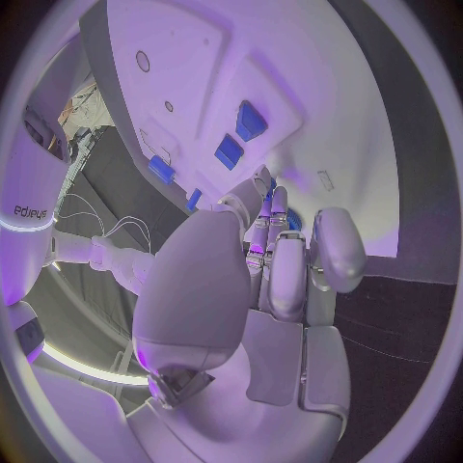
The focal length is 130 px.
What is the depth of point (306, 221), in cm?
16.2
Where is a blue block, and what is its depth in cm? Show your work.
Pixel: (250, 124)
Endpoints: (238, 113), (258, 134)
Size in pixels = √((258 - 238)² + (134 - 113)²) = 29 px
Real size ≈ 1.9 cm
Distance = focal length × real size / size in pixels = 130 × 1.9 / 29 = 8.5 cm
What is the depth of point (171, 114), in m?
0.127
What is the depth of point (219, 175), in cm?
18.8
